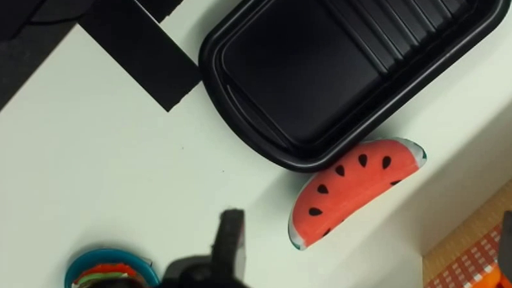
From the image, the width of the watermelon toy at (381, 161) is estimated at 1.7 inches.
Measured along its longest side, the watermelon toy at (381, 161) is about 5.0 inches.
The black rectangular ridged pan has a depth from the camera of 15.7 inches.
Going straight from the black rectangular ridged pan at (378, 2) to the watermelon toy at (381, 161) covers 5.3 inches.
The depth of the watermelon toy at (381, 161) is 15.6 inches.
